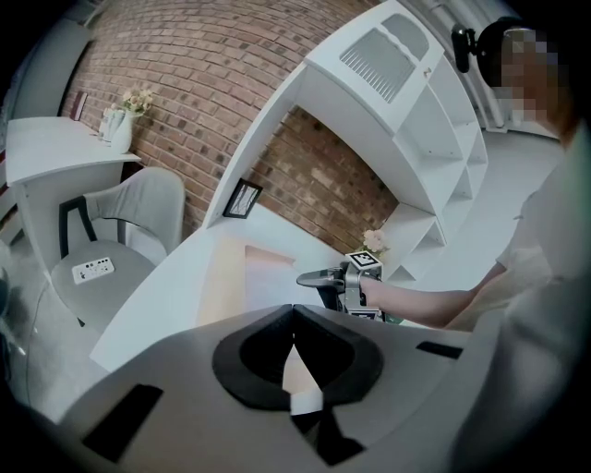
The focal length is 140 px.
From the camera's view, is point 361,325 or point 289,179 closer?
point 361,325

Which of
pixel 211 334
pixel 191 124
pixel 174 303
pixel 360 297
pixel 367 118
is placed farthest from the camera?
pixel 191 124

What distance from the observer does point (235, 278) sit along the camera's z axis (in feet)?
0.704

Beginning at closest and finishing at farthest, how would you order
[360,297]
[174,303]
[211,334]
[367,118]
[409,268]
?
1. [211,334]
2. [174,303]
3. [360,297]
4. [367,118]
5. [409,268]

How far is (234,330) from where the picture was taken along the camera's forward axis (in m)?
0.063

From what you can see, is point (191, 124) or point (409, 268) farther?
point (409, 268)

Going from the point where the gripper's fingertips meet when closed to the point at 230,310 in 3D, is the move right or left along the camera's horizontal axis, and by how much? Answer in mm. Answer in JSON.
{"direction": "left", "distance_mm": 92}

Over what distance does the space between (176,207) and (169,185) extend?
110 millimetres

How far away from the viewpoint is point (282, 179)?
623mm

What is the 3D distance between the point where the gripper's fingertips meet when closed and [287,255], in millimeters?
300

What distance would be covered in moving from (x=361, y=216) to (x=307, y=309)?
0.775 meters

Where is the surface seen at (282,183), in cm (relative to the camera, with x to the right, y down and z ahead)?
(-5.0, -25.1, 63.1)

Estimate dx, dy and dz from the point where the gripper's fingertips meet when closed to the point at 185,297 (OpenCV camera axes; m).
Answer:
(-0.183, 0.045, 0.073)

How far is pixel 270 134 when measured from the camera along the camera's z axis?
17.35 inches

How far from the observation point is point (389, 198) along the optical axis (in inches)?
28.03

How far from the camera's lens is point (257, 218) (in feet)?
1.978

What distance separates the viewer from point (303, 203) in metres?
0.684

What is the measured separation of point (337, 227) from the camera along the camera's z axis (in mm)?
762

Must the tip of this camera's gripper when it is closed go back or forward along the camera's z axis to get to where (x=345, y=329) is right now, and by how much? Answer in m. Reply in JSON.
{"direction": "back", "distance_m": 0.046}

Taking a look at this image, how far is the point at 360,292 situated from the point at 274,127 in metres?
0.587

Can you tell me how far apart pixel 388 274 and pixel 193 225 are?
996 millimetres

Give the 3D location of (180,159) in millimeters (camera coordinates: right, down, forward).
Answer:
(-533, -368, 506)

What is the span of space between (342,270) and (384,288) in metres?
0.100

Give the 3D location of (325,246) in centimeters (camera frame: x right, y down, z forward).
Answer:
(17.0, 5.0, 71.2)

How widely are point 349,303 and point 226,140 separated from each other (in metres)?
0.729

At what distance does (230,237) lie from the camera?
303 millimetres

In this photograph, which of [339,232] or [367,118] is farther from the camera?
[339,232]
